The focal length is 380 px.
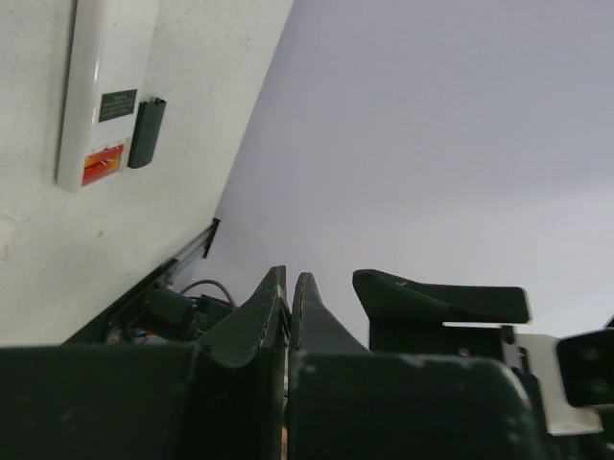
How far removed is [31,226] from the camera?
0.739ft

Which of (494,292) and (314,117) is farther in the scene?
(314,117)

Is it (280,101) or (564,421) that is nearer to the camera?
(564,421)

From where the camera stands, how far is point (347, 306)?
0.829 meters

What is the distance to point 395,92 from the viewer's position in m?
0.687

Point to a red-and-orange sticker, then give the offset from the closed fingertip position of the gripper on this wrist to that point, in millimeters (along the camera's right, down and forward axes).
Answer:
[106, 163], offset (-126, -64, 99)

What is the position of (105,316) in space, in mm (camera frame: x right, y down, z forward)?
(-215, 89, 403)

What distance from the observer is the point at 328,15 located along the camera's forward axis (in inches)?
25.89

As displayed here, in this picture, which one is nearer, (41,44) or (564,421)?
(41,44)

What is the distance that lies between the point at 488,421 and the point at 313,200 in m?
0.734

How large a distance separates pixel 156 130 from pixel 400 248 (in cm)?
57.2

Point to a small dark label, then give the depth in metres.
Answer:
[118,104], 0.228 metres

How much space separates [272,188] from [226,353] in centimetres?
69.8

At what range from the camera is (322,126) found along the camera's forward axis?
71.3cm

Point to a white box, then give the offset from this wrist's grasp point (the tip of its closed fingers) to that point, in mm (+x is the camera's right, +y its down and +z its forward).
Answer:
(91,57), offset (-106, -109, 44)

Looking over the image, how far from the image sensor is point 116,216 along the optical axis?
332mm

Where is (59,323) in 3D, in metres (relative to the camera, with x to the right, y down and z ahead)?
(-0.204, 0.074, 0.310)

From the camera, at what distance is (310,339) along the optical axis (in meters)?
0.080

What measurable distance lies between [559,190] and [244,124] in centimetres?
60.9

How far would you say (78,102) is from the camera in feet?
0.670
